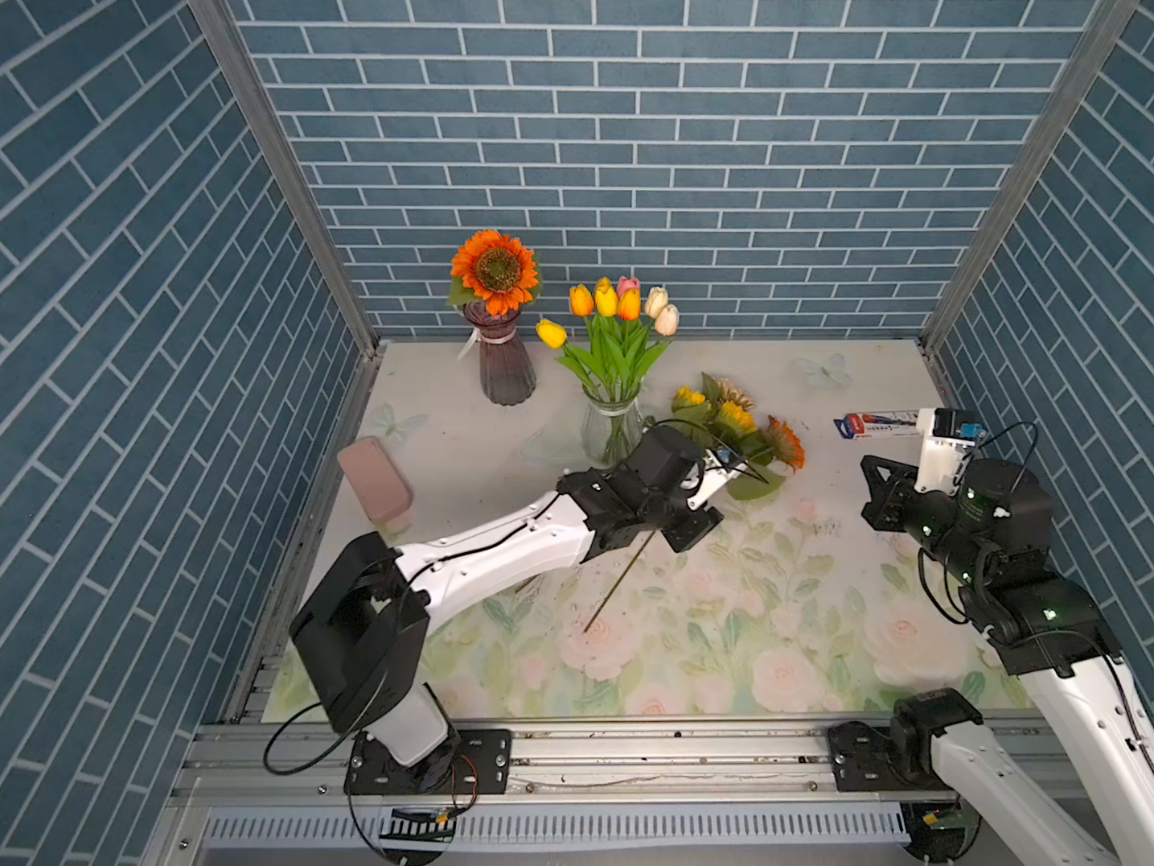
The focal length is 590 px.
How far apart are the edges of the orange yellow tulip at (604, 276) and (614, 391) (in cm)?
18.2
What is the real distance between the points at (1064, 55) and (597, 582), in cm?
103.0
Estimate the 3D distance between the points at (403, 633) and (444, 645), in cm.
48.5
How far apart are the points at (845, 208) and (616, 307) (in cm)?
47.6
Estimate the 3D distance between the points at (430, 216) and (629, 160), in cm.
36.5
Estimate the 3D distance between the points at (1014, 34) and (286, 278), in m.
1.163
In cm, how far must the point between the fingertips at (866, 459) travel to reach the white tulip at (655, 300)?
36.0
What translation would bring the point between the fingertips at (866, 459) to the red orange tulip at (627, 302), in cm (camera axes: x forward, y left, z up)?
11.8, 29.3, 21.1
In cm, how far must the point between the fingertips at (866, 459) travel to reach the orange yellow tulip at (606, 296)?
41.5
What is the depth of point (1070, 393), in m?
0.888
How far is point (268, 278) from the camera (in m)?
0.928
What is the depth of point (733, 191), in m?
1.006
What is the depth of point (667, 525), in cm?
70.2
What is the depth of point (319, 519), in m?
0.996
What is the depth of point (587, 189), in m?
1.007
